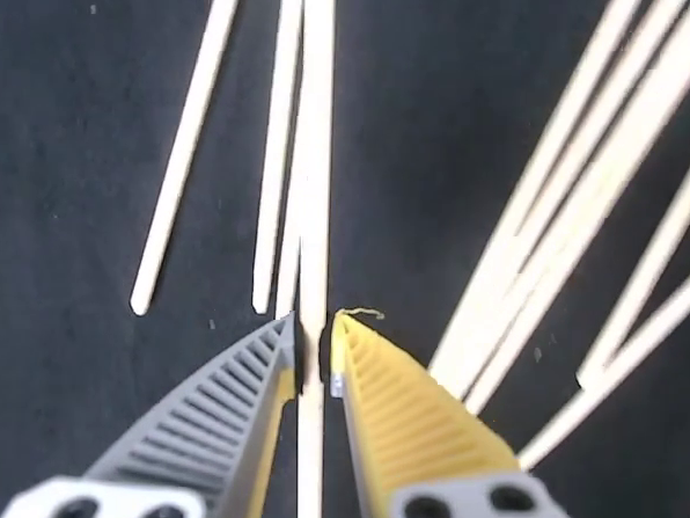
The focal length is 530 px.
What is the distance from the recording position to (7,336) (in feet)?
0.676

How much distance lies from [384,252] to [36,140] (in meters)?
0.128

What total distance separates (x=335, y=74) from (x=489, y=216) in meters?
0.073

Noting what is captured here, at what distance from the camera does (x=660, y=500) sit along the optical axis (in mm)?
237

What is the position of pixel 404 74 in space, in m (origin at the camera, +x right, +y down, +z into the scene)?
(0.019, -0.060, 0.170)

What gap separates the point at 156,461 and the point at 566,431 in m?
0.186

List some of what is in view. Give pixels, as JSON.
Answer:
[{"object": "wooden chopstick", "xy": [320, 116]}]

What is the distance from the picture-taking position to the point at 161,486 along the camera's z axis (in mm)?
80

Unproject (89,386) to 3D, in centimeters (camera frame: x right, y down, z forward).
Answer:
(-10.4, 5.2, 21.3)

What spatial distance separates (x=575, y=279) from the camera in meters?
0.197

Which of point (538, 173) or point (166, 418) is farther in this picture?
point (538, 173)

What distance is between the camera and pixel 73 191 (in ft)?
0.610

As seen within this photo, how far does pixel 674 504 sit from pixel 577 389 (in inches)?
3.24

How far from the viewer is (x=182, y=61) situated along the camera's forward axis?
17.0 cm

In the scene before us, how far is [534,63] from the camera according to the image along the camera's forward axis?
0.559 feet

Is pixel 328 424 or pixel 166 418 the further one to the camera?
pixel 328 424

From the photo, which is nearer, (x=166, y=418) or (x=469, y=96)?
(x=166, y=418)

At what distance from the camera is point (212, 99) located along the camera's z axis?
0.175 metres
